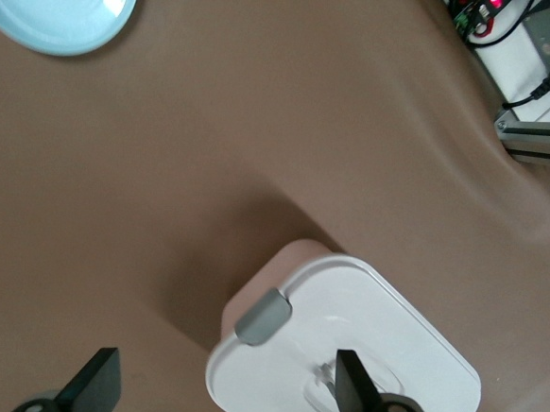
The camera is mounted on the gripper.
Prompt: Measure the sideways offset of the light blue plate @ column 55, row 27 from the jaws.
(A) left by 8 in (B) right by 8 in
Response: A

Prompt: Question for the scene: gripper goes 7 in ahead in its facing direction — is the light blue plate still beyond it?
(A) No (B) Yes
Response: B

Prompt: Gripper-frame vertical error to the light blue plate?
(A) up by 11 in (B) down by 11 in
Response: A

